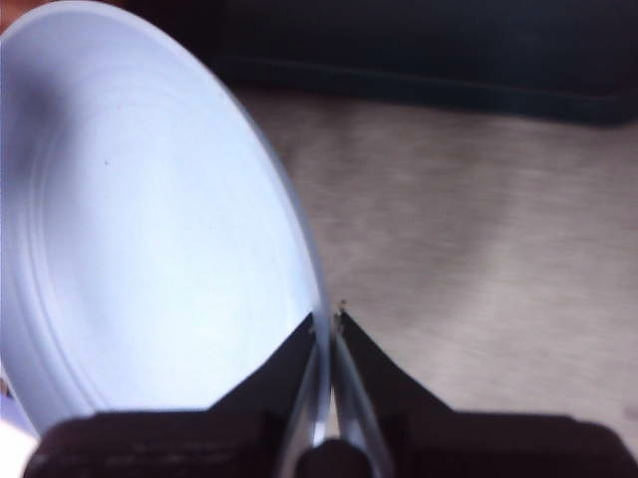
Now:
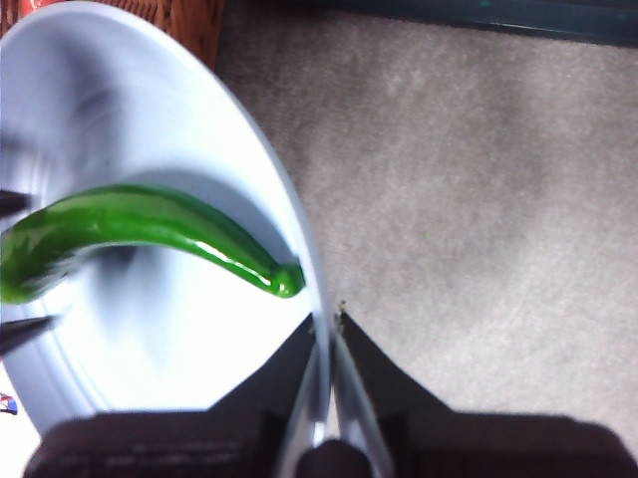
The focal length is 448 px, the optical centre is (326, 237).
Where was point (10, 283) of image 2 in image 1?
out of view
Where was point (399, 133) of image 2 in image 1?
hidden
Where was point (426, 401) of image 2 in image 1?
on the gripper
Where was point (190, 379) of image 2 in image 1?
hidden
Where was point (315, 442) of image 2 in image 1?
moved
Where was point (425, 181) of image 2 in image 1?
hidden
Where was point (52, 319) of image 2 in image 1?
out of view
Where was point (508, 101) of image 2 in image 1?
[363, 154]
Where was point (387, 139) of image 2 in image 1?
hidden
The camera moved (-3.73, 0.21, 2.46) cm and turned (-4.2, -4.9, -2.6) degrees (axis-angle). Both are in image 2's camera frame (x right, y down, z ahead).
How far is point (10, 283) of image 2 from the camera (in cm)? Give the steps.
In image 1: out of view, so can't triangulate
Depth ≈ 17.4 cm
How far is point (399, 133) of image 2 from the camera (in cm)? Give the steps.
In image 1: hidden, so can't triangulate
Depth ≈ 21.0 cm
